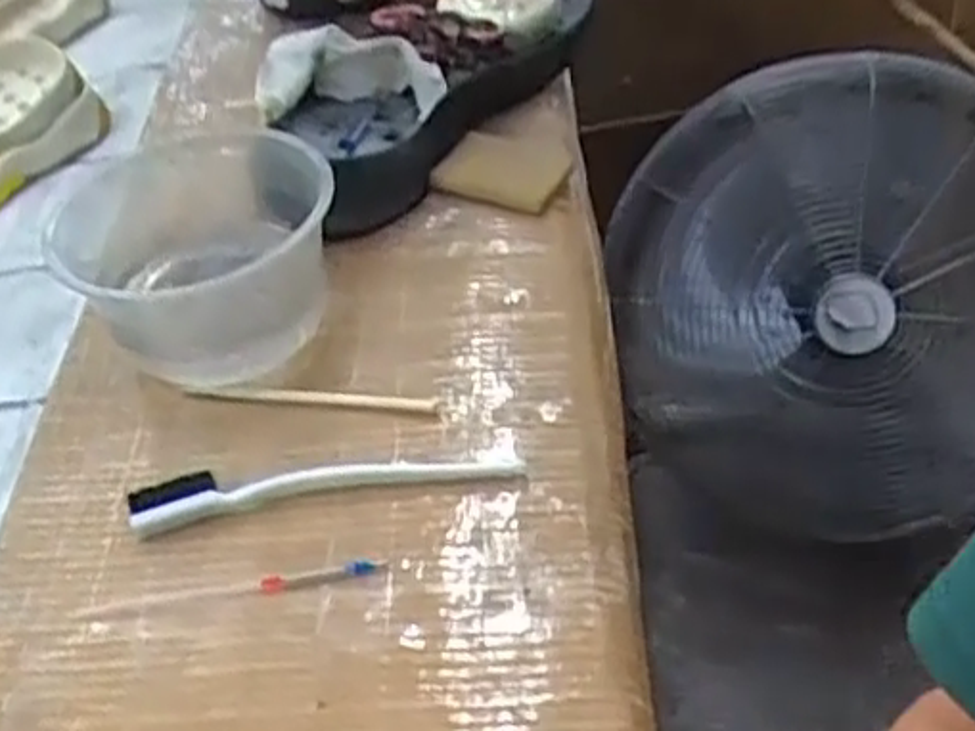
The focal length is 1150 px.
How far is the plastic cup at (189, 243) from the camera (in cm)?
57.9
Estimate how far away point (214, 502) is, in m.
0.494
